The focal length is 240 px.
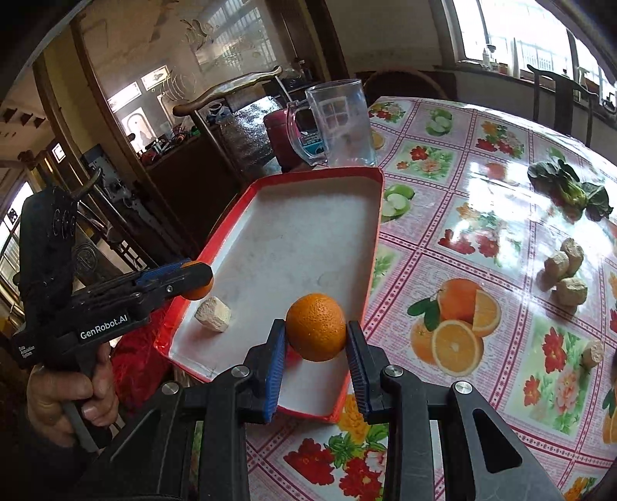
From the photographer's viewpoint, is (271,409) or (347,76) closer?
(271,409)

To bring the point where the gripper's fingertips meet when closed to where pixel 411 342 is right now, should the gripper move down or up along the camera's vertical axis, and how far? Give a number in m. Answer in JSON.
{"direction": "down", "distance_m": 0.025}

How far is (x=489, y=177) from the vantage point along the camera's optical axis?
26.2 cm

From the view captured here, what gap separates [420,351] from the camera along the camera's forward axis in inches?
6.43

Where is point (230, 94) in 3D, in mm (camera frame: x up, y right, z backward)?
(550, -270, -581)

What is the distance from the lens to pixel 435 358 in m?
0.155

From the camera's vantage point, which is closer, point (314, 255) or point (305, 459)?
point (305, 459)

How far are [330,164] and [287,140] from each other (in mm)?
180

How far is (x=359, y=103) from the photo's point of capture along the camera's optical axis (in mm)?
258

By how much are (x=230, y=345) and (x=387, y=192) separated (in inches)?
10.58

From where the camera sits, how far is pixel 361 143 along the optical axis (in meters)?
0.304

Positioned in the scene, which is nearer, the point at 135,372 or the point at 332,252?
the point at 332,252

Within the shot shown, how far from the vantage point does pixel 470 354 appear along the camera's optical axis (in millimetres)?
147

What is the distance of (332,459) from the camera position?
0.127 metres

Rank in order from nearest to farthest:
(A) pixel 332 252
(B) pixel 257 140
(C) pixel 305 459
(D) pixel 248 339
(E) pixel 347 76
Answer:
1. (C) pixel 305 459
2. (D) pixel 248 339
3. (A) pixel 332 252
4. (B) pixel 257 140
5. (E) pixel 347 76

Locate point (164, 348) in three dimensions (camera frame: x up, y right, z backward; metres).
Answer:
(-0.090, -0.162, -0.207)

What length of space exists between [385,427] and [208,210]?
124.3cm

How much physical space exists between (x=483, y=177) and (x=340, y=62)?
1.641 m

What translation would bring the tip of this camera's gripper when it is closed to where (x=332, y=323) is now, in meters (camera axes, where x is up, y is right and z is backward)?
(0.010, 0.007, 0.023)

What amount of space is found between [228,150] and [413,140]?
0.551 metres

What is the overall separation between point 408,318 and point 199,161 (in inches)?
45.07

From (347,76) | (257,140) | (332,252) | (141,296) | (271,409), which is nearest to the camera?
(271,409)

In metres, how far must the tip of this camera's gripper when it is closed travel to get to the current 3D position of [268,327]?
0.099

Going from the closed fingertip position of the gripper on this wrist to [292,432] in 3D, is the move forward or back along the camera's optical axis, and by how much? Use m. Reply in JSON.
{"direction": "forward", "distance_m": 0.019}

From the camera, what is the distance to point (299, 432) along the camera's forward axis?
5.79 inches

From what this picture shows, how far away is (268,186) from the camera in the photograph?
365 millimetres

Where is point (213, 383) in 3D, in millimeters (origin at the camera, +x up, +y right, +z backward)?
(-39, -33, -66)
